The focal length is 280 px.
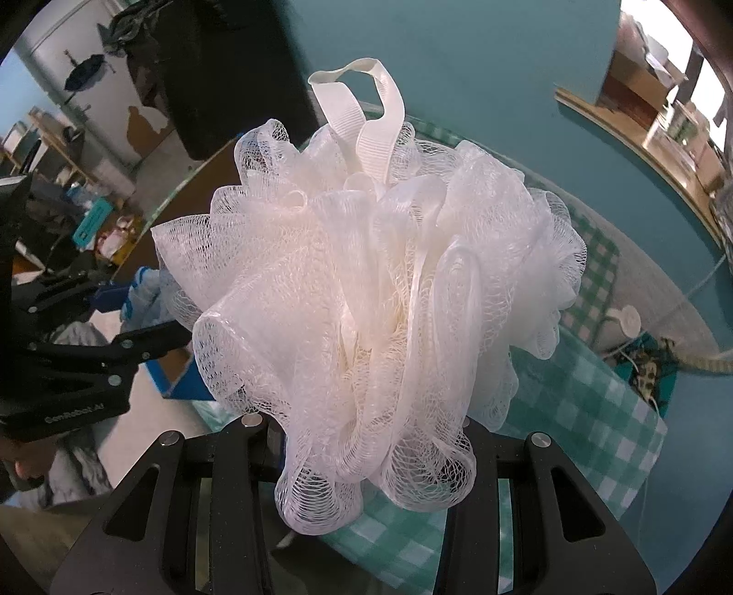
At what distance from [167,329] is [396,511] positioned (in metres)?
0.298

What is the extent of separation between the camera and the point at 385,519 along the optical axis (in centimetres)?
24.9

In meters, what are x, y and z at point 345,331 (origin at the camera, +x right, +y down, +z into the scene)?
(-0.003, 0.011, 0.086)

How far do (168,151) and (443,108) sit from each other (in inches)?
94.04

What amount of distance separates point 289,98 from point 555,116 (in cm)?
104.9

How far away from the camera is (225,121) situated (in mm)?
864

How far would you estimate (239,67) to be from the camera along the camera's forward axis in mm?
729

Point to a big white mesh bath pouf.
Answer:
[375,293]

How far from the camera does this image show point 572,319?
0.579 meters

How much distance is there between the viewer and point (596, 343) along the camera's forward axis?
54.8 centimetres

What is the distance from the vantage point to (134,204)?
1.711m

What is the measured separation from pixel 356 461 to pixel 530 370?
0.300 m

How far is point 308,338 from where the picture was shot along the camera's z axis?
0.282ft

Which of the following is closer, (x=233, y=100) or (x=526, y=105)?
(x=526, y=105)

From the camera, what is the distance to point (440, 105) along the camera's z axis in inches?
28.76

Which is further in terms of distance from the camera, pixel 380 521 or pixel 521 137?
pixel 521 137

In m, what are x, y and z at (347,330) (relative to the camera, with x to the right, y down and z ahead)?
(-0.002, 0.011, 0.086)

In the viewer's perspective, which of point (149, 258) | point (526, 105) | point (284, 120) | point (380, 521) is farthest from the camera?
point (284, 120)
